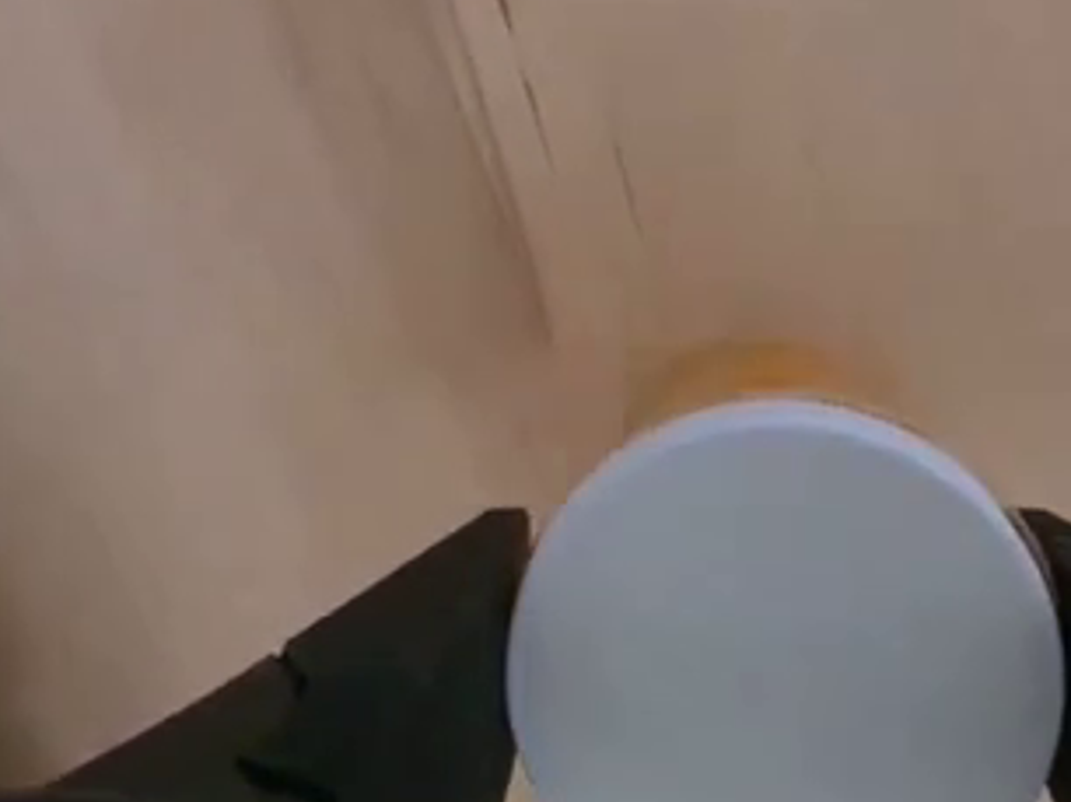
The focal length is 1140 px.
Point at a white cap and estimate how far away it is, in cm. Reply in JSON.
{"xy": [785, 635], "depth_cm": 8.9}
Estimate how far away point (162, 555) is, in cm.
16.5
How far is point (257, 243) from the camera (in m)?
0.155
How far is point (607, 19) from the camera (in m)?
0.148
